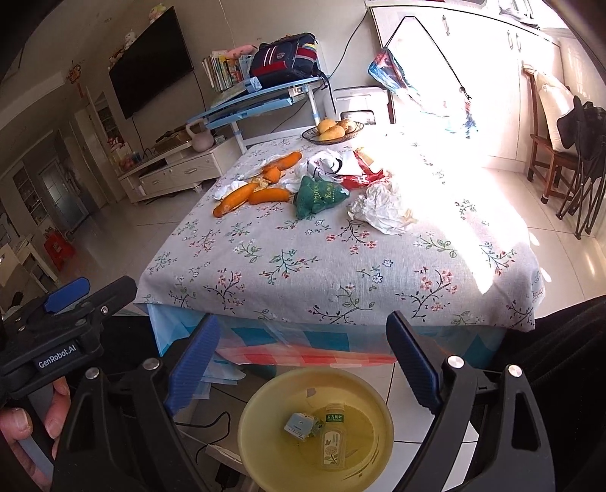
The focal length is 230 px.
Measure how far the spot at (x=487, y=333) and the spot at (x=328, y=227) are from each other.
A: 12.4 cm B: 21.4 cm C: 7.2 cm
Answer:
B
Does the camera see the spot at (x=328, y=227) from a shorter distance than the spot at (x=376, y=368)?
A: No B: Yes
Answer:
B
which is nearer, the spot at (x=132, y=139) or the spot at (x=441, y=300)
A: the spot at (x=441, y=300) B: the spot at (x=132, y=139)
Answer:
A
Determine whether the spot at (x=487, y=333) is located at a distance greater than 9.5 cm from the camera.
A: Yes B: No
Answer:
A
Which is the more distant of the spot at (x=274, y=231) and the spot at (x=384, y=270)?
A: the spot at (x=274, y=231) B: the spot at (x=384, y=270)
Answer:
A
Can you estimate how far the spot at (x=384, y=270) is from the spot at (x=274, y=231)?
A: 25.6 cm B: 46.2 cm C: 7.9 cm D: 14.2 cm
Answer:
D
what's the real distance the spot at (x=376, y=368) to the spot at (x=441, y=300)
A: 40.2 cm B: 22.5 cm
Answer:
A
